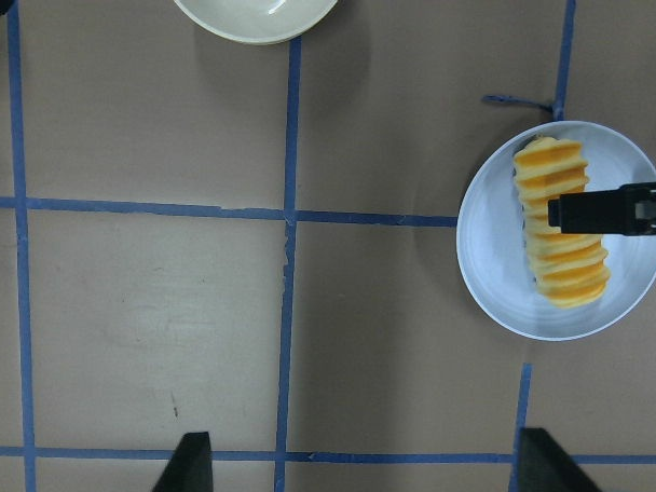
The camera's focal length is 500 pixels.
fingertips to the plate seen at (493,263) along approach axis ... 32.4 cm
Wrist-cam up/down from the gripper axis toward the plate seen at (493,263) ... up
left or right from the fingertips to the plate seen at (493,263) ... right
